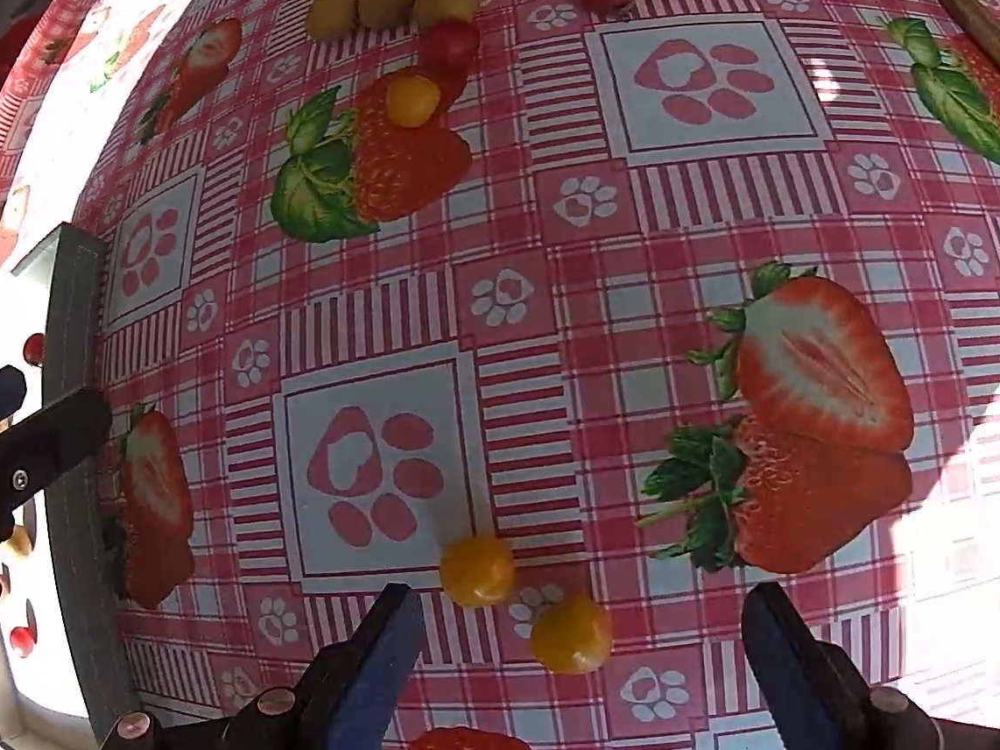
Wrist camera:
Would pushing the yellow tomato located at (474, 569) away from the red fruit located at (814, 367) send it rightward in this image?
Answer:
No.
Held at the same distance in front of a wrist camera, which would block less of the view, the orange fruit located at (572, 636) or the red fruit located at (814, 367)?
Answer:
The orange fruit.
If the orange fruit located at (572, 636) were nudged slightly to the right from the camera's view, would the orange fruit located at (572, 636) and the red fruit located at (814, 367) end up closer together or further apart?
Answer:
Closer together.
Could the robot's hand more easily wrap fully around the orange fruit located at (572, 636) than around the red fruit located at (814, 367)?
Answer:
Yes.
